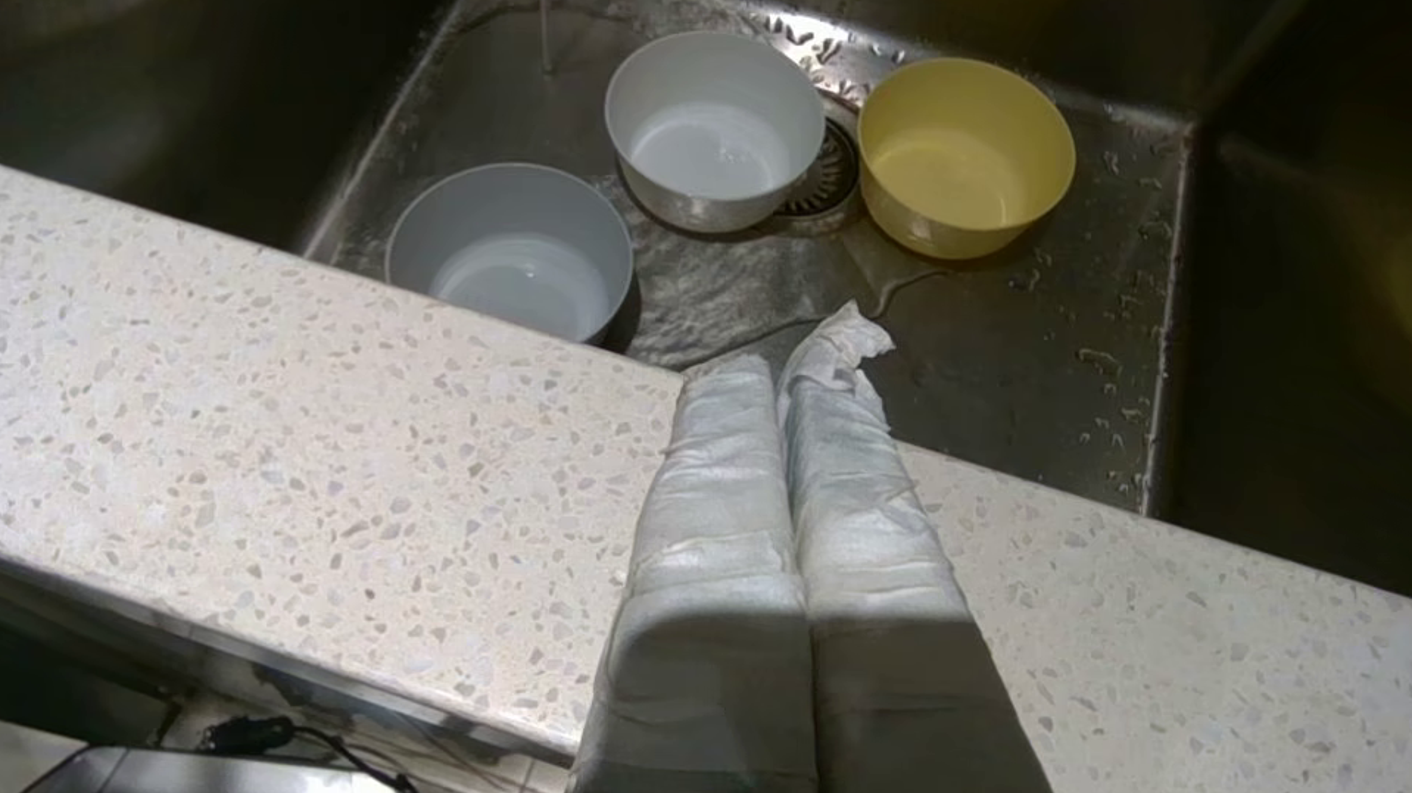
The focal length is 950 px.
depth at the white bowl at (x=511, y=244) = 520mm.
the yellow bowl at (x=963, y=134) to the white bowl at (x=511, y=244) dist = 271mm.
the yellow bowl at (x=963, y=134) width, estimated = 114mm.
